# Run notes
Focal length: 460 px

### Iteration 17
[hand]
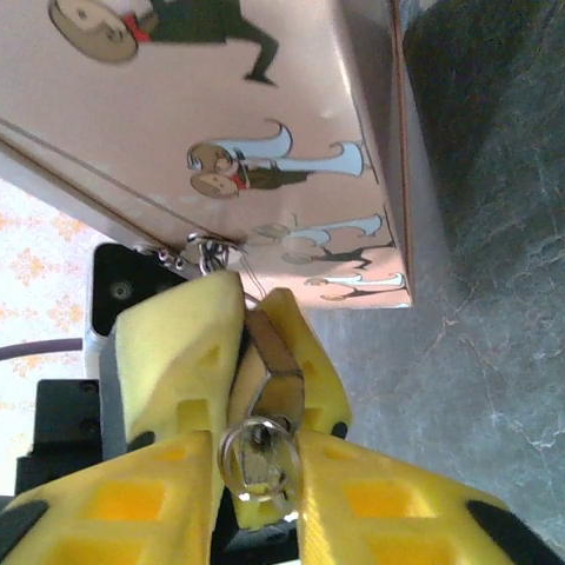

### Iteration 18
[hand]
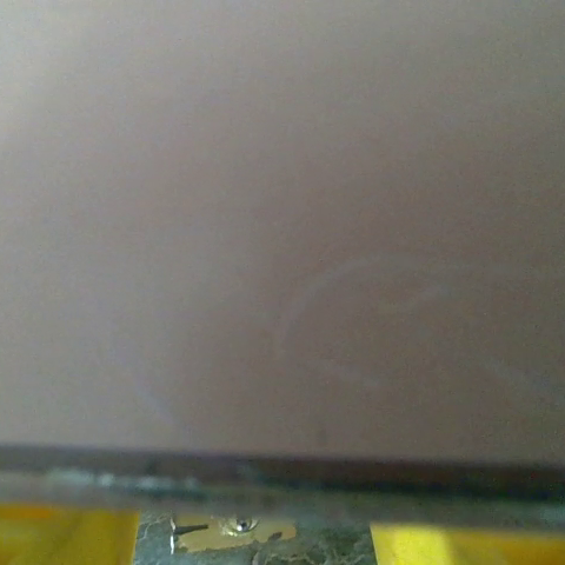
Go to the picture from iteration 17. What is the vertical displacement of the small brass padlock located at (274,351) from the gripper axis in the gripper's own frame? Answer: up 1.8 centimetres
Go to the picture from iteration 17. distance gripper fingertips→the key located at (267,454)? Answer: 0.7 centimetres
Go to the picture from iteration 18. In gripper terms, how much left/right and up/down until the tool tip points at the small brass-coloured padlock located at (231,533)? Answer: left 0.5 centimetres / down 2.5 centimetres
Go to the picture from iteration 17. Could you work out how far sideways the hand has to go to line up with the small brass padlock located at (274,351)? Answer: right 0.4 centimetres
